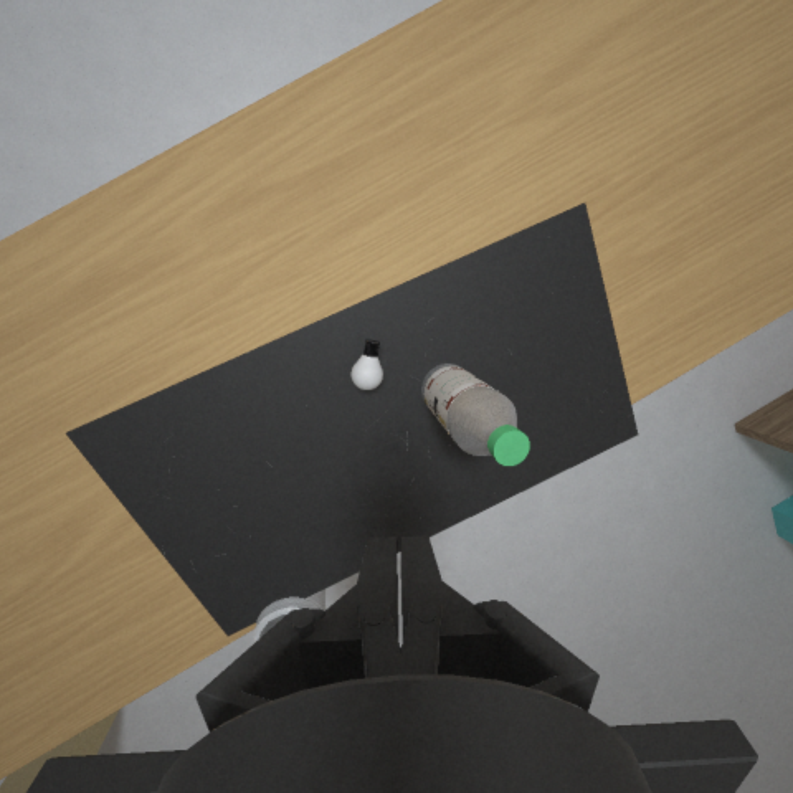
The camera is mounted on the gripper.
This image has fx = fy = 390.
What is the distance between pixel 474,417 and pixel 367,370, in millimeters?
140 mm

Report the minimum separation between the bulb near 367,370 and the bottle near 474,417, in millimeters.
52 mm

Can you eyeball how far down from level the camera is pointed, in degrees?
72 degrees

